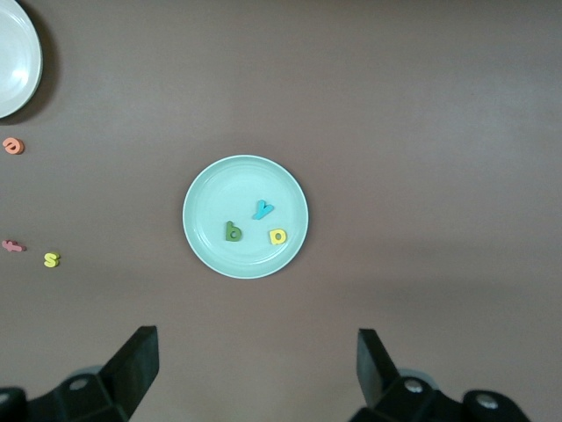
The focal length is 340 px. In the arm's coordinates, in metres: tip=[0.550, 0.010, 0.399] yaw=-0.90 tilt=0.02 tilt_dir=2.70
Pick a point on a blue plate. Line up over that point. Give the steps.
Blue plate: pixel (244, 206)
Spot straight below the gripper: (278, 218)
Offset right in the picture ≈ -0.054 m
Offset up in the picture ≈ 0.021 m
Picture right, in the arm's axes = (cos(yaw), sin(yaw)) = (cos(-0.90), sin(-0.90)) = (0.622, -0.783)
Picture up, in the arm's axes = (-sin(yaw), cos(yaw)) = (0.783, 0.622)
Move = offset right * picture right + offset up * picture up = -0.054 * (0.622, -0.783) + 0.021 * (0.783, 0.622) = (-0.017, 0.055) m
New position = tip + move = (0.550, 0.010) + (-0.017, 0.055) = (0.533, 0.065) m
Distance to move = sqrt((-0.017)^2 + 0.055^2) = 0.058 m
Already lined up (within 0.02 m)? 0.058 >= 0.02, so no
